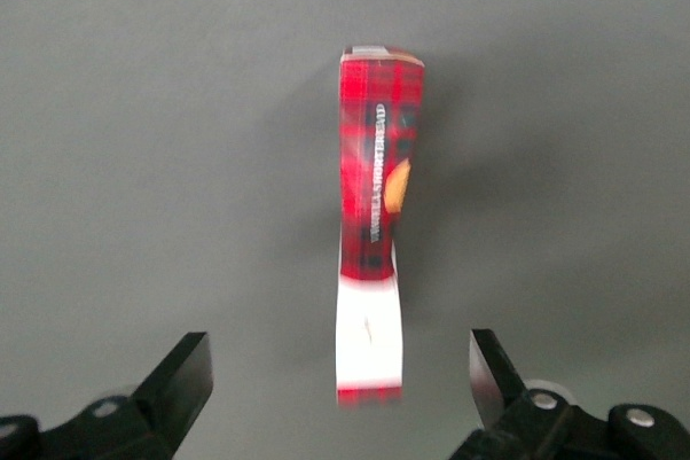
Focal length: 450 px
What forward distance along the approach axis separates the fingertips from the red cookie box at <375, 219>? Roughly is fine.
9 cm.
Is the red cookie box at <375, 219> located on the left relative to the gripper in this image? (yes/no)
No.
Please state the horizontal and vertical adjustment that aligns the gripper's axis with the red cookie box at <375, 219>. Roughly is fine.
Right 2 cm, up 2 cm.
